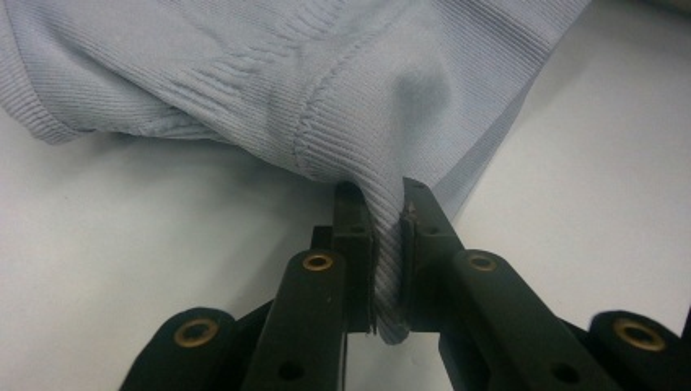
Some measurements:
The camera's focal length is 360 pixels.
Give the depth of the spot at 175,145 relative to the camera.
139 mm
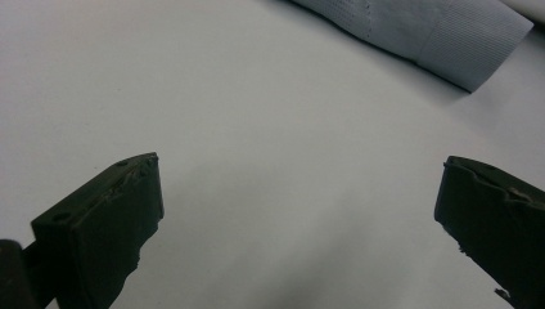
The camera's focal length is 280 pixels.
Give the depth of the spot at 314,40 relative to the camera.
262 mm
